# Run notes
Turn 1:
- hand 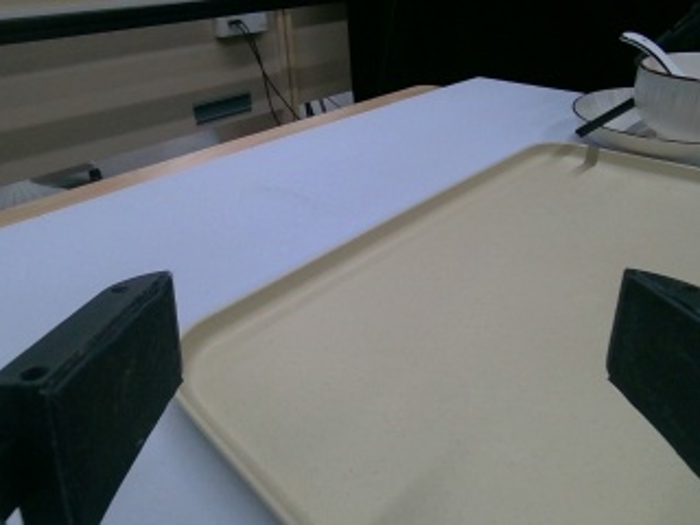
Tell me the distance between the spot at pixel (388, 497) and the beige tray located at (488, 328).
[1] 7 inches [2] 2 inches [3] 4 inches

3

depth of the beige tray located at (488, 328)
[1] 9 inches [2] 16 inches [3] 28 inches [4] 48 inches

1

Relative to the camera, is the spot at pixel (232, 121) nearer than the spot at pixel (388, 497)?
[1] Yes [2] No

2

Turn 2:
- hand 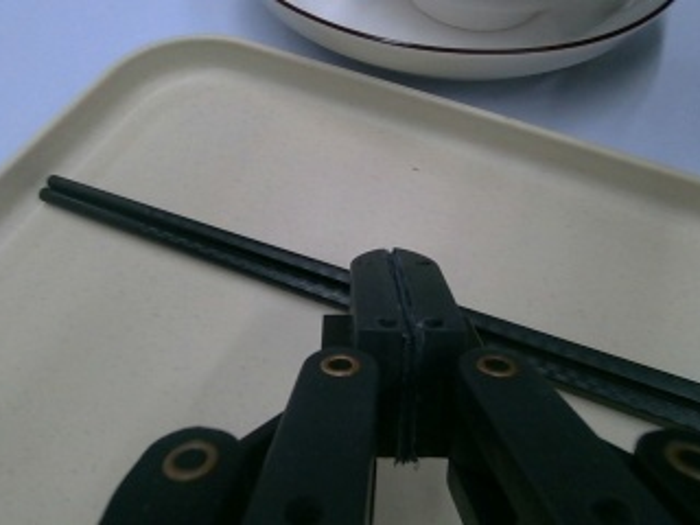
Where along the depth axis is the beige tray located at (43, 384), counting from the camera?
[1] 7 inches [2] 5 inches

2

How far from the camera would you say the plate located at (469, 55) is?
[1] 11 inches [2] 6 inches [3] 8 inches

2

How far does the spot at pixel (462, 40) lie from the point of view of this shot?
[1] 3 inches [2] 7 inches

2

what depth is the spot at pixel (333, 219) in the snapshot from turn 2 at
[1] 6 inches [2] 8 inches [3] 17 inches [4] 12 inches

1

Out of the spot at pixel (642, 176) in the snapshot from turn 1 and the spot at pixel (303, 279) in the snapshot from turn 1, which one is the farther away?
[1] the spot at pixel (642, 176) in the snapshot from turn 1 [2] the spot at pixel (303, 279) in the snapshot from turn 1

1

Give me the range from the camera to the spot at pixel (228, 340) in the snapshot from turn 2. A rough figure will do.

5 inches

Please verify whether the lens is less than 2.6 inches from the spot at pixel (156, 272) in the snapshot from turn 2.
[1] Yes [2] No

2

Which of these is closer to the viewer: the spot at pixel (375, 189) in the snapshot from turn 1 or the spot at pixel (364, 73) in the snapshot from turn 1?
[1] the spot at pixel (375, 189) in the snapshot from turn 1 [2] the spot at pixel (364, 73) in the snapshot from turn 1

1

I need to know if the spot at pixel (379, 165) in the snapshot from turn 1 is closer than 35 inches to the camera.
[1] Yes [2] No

1

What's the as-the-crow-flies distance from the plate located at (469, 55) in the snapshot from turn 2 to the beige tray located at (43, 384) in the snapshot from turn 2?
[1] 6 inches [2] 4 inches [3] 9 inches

1

